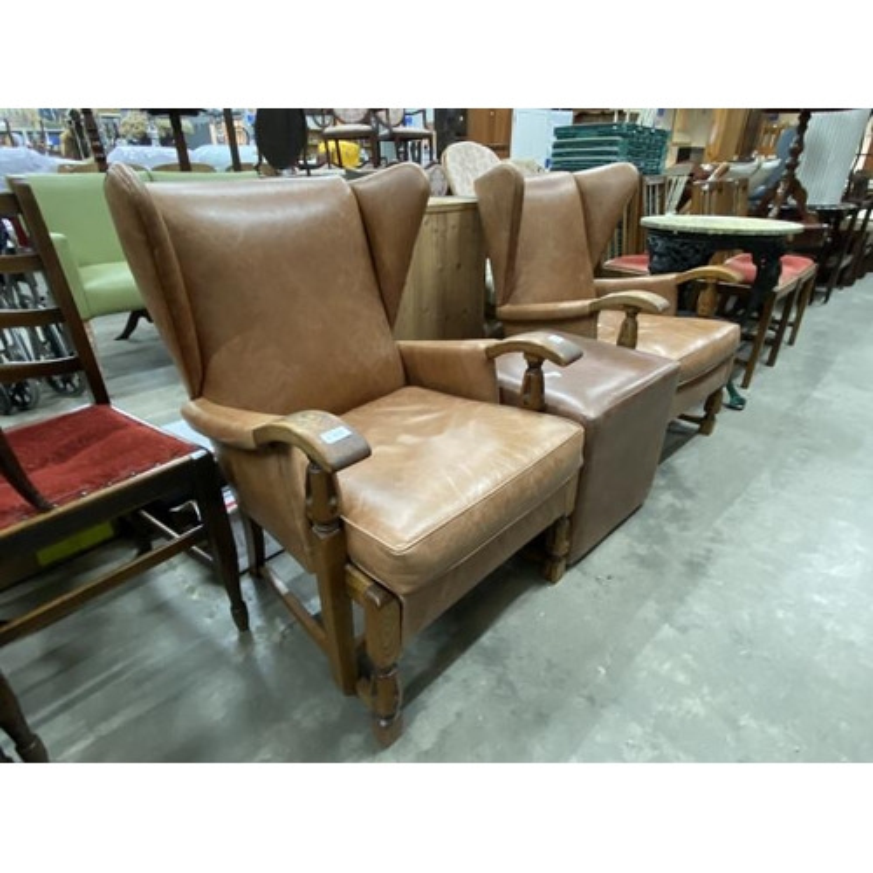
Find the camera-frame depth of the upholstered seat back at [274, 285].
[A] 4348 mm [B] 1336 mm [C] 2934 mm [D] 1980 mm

[B] 1336 mm

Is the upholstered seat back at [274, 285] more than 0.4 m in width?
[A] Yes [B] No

[A] Yes

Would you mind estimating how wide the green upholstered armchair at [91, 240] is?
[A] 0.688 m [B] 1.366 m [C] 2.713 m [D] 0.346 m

[A] 0.688 m

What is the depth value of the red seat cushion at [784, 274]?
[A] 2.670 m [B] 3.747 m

[A] 2.670 m

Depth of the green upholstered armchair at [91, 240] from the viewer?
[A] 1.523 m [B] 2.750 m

[B] 2.750 m

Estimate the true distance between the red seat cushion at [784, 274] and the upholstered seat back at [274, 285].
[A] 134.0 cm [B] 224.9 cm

[B] 224.9 cm

